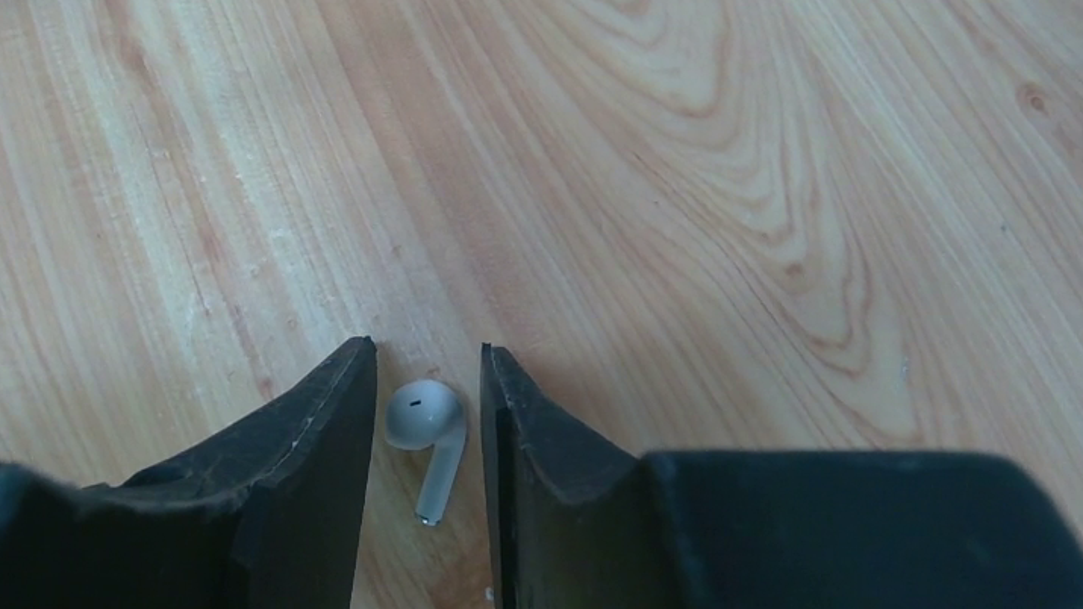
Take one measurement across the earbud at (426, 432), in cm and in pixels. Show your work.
True span ~ 3.3 cm
Edge pixels: (426, 379), (426, 524)
Span in the image = 524 - 379 = 145 px
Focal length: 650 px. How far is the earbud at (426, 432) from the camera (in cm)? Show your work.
Distance from the camera = focal length * true span / span in the image = 650 * 3.3 / 145 = 14.8 cm
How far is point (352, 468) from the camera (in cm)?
11.4
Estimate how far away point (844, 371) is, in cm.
14.9
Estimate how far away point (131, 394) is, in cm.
15.6
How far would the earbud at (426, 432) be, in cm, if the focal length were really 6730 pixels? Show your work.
Distance from the camera = focal length * true span / span in the image = 6730 * 3.3 / 145 = 153.2 cm
